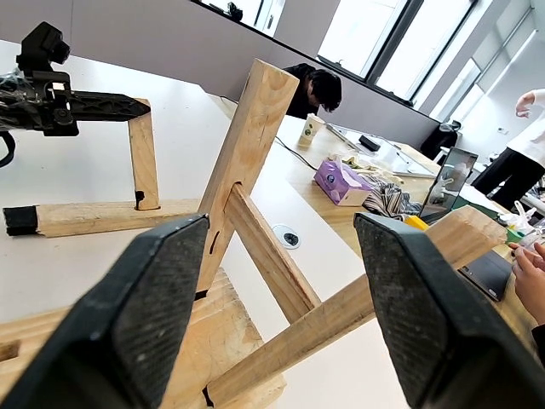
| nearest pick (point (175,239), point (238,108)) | point (175,239) |
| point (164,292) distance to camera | 2.7 inches |
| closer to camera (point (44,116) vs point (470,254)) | point (470,254) |
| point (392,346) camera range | 2.9 inches |
